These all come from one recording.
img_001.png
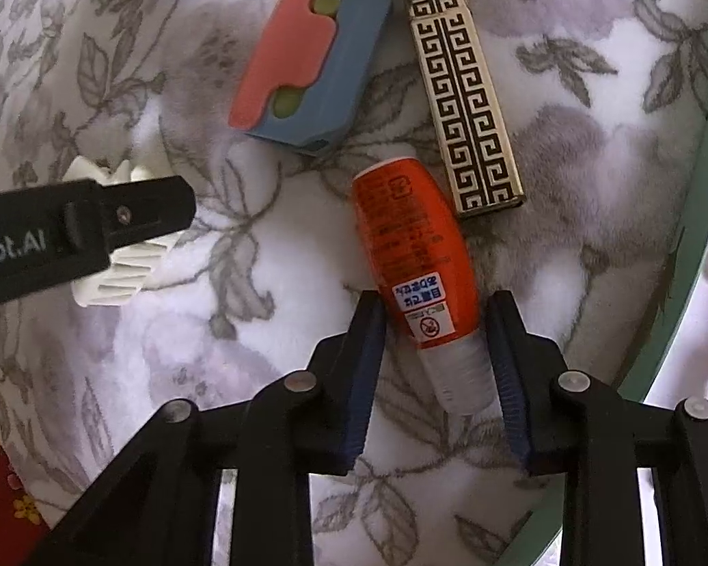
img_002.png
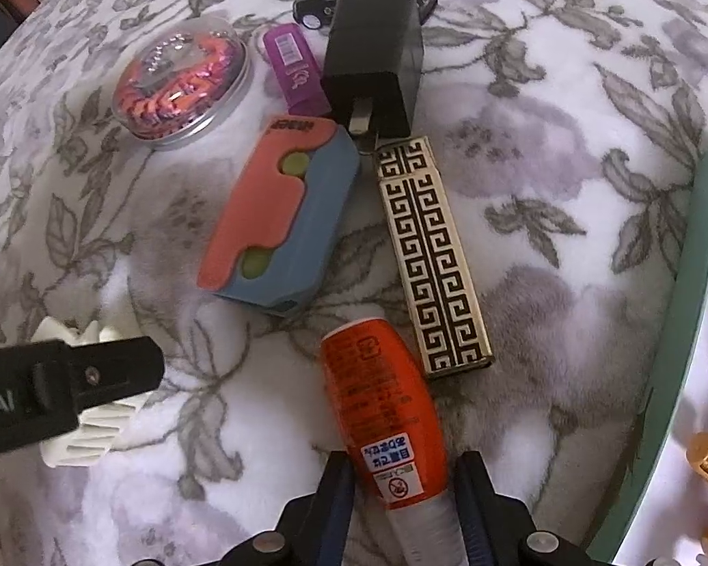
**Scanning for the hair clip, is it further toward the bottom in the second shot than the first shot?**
yes

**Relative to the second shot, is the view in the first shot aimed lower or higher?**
lower

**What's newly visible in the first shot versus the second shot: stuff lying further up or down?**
down

